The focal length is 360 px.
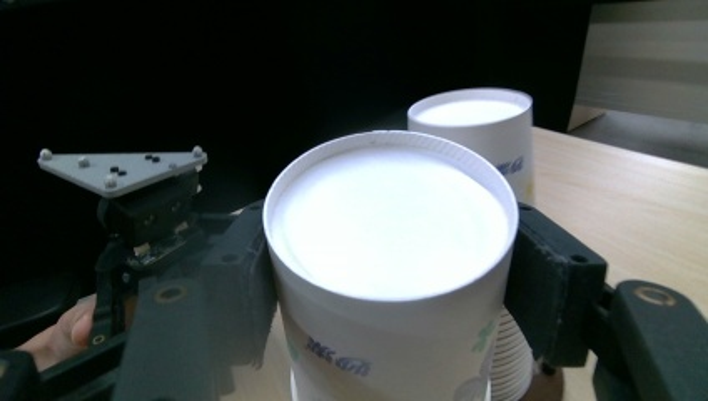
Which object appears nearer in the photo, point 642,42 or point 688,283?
point 688,283

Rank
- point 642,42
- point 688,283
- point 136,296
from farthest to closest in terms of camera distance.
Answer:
point 642,42 → point 688,283 → point 136,296

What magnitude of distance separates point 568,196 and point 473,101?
11.42 inches

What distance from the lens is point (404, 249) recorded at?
7.7cm

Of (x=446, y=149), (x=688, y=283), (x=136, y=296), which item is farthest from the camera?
(x=688, y=283)

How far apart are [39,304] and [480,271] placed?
1.572 feet

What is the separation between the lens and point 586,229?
0.348m

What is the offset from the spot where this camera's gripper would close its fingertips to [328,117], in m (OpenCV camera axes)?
(-0.062, -0.180, 0.654)

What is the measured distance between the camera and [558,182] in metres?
0.422

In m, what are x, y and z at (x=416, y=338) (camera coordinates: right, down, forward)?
(0.012, 0.026, 0.069)

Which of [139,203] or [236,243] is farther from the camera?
[139,203]

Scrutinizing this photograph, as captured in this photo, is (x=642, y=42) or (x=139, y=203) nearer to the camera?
(x=139, y=203)

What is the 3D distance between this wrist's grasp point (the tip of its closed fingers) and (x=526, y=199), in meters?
0.084

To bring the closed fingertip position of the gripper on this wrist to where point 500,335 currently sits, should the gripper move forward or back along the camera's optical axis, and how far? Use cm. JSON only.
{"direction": "forward", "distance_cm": 7.2}

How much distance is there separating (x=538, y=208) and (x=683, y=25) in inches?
50.58

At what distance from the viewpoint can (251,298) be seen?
0.071 meters

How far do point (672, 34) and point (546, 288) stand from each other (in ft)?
5.280

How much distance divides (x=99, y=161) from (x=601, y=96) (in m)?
1.737

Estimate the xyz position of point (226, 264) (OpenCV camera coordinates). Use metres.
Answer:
(-0.024, 0.012, 0.069)

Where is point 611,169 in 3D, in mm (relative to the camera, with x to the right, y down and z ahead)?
(303, -35, 422)

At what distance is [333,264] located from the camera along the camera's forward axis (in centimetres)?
7.5

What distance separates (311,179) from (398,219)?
0.99 inches

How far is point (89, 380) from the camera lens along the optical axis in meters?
0.065

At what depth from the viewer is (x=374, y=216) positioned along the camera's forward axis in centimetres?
8.4

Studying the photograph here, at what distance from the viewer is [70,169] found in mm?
206

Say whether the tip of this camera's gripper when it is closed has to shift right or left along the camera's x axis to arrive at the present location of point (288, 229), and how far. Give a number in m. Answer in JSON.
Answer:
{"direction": "left", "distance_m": 0.024}

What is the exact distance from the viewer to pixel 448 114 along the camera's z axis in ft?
0.525
